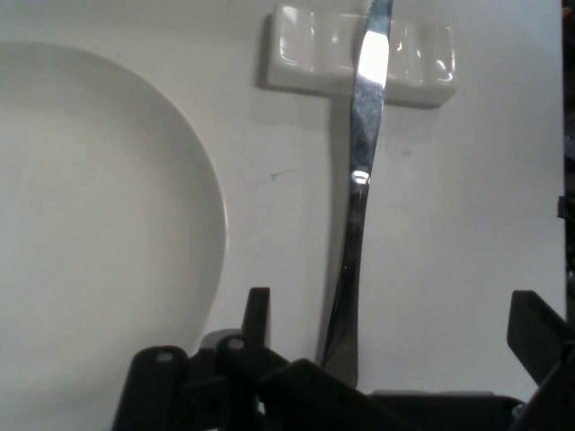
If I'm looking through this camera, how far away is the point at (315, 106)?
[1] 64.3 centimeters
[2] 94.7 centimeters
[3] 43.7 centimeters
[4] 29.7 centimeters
4
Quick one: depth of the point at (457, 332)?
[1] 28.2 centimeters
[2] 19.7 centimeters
1
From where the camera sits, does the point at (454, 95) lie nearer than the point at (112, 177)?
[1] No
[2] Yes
1
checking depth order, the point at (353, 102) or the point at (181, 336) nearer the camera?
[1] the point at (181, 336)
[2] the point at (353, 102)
1
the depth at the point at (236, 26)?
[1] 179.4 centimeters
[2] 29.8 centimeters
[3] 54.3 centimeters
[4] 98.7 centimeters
2
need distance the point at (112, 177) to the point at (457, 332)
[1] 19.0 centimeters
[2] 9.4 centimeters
1
